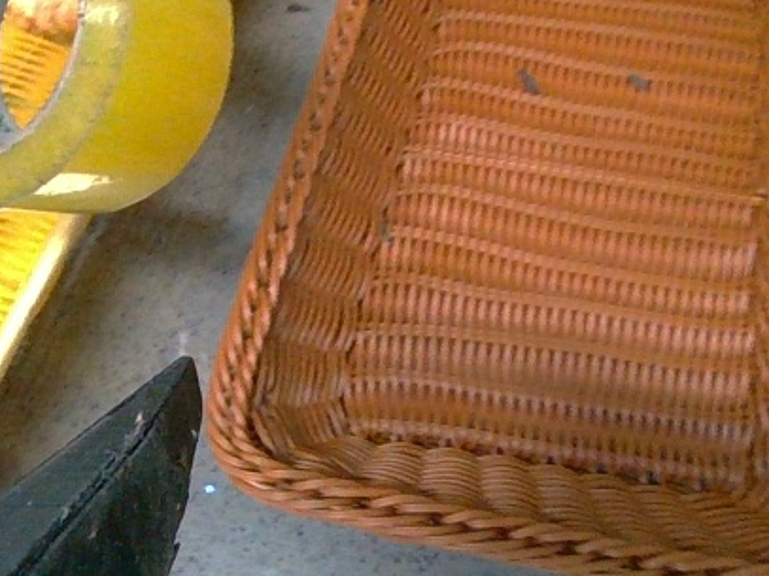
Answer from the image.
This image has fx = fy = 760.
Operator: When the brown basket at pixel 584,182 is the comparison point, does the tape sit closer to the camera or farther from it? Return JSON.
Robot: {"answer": "closer"}
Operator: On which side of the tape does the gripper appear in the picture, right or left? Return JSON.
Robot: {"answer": "right"}
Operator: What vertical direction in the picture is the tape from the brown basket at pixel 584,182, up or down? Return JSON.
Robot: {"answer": "up"}
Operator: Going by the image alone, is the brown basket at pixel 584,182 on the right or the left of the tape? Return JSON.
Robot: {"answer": "right"}
